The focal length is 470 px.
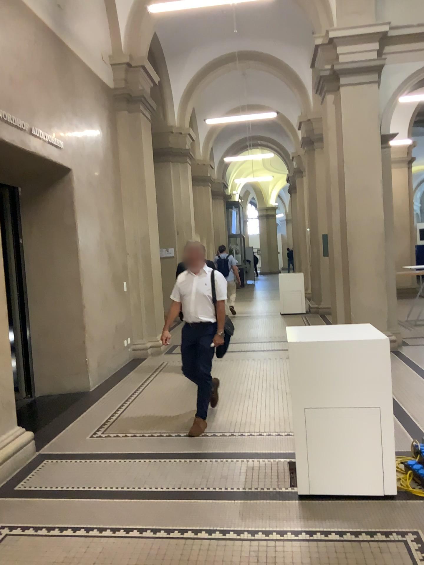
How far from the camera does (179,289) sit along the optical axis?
4426 mm

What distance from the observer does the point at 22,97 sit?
443cm

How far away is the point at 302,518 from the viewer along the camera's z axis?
8.96 feet

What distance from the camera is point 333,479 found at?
9.60 feet

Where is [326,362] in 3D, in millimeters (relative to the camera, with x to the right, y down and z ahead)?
(714, 528, 2906)

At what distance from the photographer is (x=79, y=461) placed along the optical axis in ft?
12.2

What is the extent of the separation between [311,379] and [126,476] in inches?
61.1

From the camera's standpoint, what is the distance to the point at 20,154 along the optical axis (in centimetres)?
453

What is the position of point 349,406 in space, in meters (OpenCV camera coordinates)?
(0.84, 0.80, 2.89)

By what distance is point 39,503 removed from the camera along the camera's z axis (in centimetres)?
307

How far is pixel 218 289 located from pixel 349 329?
1.43 meters

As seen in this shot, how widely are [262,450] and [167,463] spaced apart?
29.5 inches

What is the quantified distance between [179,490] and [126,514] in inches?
15.9

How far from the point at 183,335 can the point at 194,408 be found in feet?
2.62

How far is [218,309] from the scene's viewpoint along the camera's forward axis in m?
4.34

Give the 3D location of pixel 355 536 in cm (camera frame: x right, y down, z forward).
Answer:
(78, 141, 255)

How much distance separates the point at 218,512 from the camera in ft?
9.34

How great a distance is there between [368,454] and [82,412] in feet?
10.1
